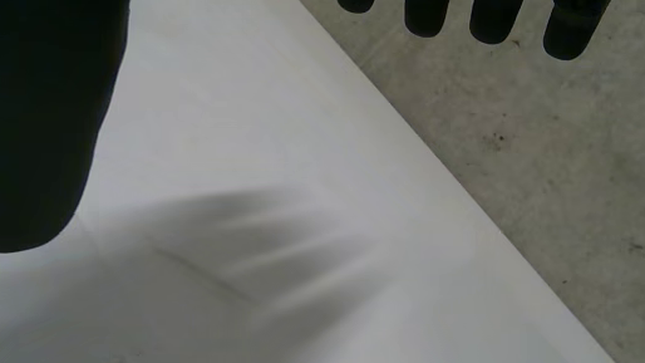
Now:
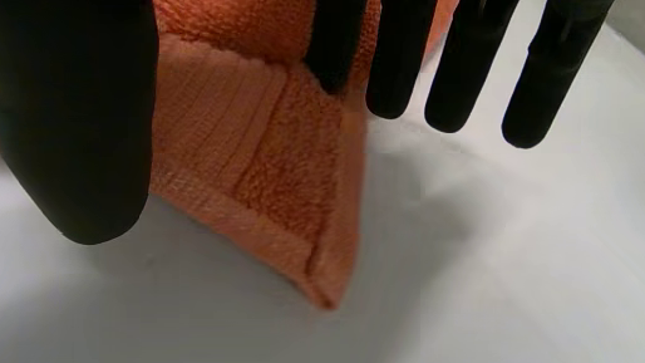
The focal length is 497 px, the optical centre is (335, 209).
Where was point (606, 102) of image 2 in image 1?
[406, 227]
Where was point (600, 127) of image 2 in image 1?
[393, 255]
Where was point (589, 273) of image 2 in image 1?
out of view
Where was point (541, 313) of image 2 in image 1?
out of view
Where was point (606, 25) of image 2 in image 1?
[425, 145]
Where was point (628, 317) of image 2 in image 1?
out of view
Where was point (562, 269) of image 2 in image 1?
out of view
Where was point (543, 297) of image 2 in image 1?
out of view
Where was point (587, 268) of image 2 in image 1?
out of view
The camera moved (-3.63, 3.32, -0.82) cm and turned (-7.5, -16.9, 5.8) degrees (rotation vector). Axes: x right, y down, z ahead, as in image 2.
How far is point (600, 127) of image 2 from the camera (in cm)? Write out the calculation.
Same point in image 1: (393, 255)
Lens distortion: small
Without the rotation = (393, 255) rotated by (7.5, 16.9, -5.8) degrees = (553, 176)
Disparity in y = 176 − 127 = 49 px
Pixels from centre = 176 − 209 = -33 px
Depth = (focal length × move down − pixels from centre × move ahead) ÷ disparity = (497 × 3.32 − (-33) × (-0.82)) ÷ 49 = (1650.04 − 27.06) ÷ 49 = 1622.98 ÷ 49 = 33.1 cm
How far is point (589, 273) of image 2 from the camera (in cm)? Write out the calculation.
Same point in image 1: out of view, so can't triangulate
Depth ≈ 20.3 cm
